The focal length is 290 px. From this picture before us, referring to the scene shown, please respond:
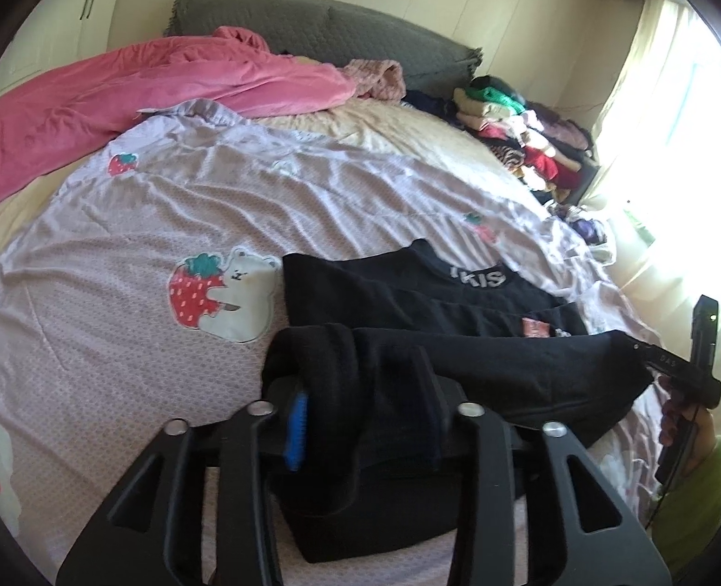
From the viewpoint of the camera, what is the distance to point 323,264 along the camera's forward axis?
0.708 feet

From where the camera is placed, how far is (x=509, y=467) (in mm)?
52

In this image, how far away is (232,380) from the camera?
16.3 centimetres

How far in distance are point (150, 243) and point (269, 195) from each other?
148 millimetres

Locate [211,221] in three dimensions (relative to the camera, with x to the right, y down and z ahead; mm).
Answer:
(-148, -70, 250)

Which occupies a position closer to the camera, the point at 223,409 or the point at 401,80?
the point at 223,409

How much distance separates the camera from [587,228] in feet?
4.016

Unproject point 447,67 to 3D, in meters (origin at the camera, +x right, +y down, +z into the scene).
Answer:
(0.587, -1.523, 1.433)

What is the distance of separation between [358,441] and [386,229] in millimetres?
267

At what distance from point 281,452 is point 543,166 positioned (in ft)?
6.349

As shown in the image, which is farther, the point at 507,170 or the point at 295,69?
the point at 507,170

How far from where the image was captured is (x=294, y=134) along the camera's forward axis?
47.8 cm

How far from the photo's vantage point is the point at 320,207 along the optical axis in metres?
0.306

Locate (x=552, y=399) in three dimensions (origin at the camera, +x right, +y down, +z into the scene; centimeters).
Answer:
(15.4, 8.7, 18.3)

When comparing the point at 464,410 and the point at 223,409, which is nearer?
the point at 464,410

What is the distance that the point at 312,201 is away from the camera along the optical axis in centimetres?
31.1

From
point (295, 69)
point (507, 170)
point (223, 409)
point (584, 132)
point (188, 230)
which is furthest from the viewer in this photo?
point (584, 132)

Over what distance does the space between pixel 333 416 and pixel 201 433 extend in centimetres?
4.8

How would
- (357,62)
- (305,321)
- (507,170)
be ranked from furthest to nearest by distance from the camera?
(357,62)
(507,170)
(305,321)

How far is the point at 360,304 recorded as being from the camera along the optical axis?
21.0 cm

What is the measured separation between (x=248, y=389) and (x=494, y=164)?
117.2 cm

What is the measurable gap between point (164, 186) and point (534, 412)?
0.438 m

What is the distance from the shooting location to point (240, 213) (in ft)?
0.856
